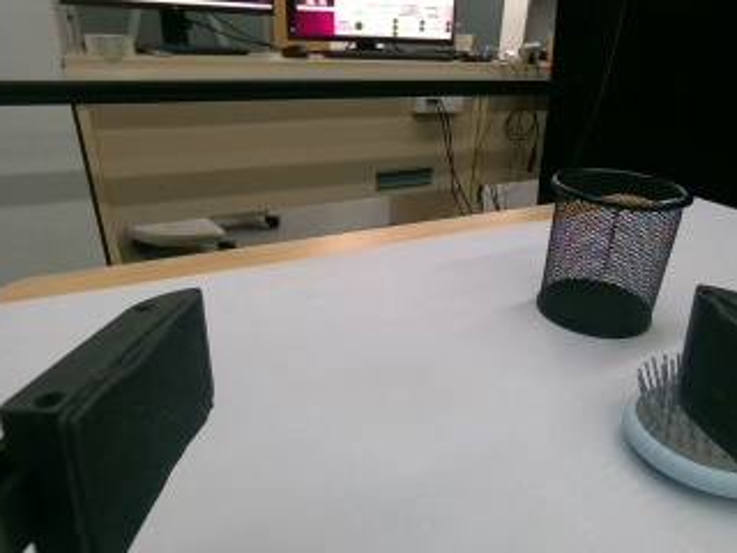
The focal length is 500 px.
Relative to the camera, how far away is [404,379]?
11.70 inches

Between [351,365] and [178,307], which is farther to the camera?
[351,365]

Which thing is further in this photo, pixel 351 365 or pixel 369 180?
pixel 369 180

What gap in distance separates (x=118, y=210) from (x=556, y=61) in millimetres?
1297

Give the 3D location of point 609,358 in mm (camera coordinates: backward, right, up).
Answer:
(-319, 157, -54)

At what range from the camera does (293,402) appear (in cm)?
27.8

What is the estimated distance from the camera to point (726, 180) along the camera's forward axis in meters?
1.317

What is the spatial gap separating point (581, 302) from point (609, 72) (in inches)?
51.50

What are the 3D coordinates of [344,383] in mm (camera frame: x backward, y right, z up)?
(-292, -14, -62)

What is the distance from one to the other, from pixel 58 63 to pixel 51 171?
0.814 feet

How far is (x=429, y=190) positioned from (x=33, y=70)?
114.0 cm

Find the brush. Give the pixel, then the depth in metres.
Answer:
(673, 434), 0.231 metres

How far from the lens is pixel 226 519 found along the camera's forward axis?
209 millimetres

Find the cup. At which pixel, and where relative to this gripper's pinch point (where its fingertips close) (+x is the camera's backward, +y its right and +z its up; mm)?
(613,250), offset (-200, 142, 24)

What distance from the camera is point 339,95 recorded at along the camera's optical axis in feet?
3.733

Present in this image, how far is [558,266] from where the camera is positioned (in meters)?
0.346

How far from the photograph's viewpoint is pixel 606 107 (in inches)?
55.94

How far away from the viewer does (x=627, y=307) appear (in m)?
0.330
